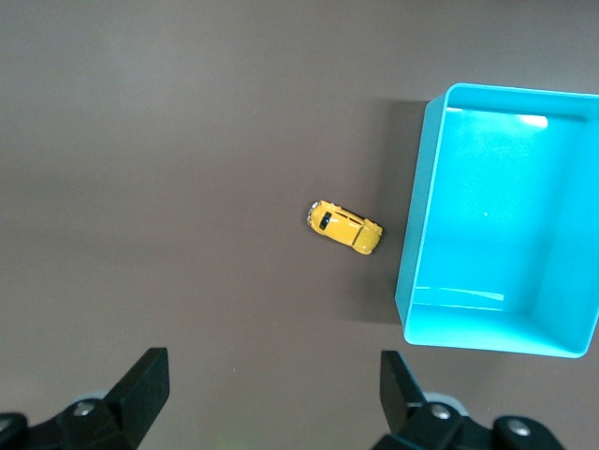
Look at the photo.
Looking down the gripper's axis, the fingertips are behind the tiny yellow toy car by 34.6 cm.
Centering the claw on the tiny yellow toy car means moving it 5.6 cm to the right and 2.8 cm up.
